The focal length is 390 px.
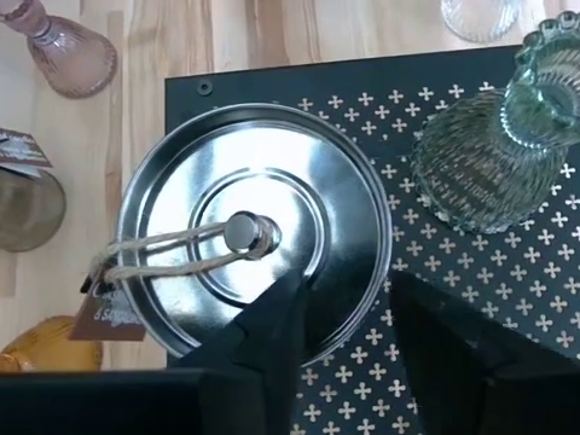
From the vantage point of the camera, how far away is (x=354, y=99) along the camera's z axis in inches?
7.57

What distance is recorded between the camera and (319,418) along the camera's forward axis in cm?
17.4

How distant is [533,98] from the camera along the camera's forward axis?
114mm

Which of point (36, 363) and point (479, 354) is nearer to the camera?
point (479, 354)

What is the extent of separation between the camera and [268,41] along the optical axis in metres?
0.350

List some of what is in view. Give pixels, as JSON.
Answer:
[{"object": "greenish ribbed glass holder", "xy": [528, 121]}, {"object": "silver tin holder", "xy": [249, 236]}]

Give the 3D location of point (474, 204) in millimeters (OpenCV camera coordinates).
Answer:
(85, -6, 174)

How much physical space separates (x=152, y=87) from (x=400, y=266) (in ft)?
0.919

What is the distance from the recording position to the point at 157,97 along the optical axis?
0.351 metres

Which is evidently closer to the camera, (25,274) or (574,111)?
(574,111)

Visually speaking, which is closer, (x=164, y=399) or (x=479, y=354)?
(x=164, y=399)

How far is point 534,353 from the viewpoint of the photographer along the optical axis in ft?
0.194

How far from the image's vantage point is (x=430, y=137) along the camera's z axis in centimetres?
17.4

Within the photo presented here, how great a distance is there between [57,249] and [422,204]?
0.305m

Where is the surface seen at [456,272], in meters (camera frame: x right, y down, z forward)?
(0.077, 0.025, 0.177)

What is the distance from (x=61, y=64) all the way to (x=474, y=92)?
350 millimetres

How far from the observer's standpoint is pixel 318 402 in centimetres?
17.5

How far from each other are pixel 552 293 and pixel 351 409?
0.349 ft
